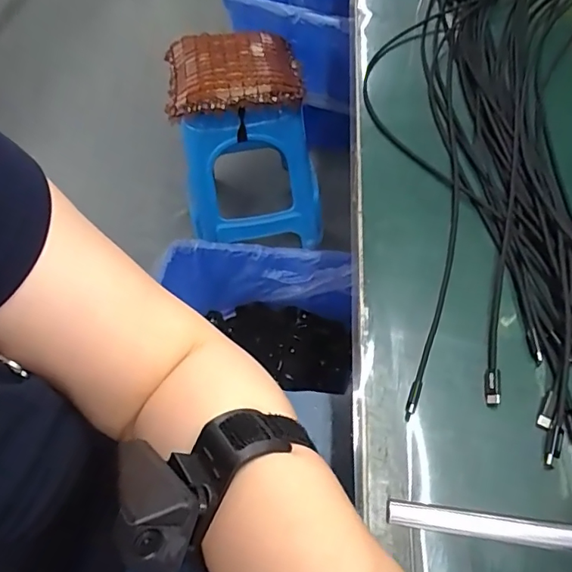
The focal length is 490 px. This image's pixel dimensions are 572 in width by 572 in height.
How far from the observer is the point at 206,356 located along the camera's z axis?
295 mm

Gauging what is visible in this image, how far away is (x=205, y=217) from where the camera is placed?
1300mm

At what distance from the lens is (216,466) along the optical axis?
0.751 ft

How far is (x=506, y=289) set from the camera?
0.410 m

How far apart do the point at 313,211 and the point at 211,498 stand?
1.210m

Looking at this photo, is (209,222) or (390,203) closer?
(390,203)

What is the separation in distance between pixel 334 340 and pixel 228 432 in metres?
1.021

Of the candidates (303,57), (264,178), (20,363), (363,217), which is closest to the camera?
(20,363)

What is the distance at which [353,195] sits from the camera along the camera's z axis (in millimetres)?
468

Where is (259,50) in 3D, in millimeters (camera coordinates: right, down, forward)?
(-57, -504, 1051)

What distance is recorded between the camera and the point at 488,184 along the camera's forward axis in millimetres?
467

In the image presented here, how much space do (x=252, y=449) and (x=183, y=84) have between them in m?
0.959

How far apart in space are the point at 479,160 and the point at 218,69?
0.708 meters

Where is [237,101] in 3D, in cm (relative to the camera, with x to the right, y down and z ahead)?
(-9.9, -37.3, 99.4)

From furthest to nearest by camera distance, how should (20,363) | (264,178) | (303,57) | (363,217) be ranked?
(264,178), (303,57), (363,217), (20,363)

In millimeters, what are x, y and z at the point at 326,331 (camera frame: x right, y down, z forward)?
(102, 113, 1239)

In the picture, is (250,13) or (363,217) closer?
(363,217)

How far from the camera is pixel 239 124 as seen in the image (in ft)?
3.434

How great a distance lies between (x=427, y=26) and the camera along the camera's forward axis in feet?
2.098

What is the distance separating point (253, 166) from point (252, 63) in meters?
0.509

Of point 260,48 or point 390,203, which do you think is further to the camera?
point 260,48

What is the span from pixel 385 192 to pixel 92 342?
0.316m

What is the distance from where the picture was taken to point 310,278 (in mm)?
1094
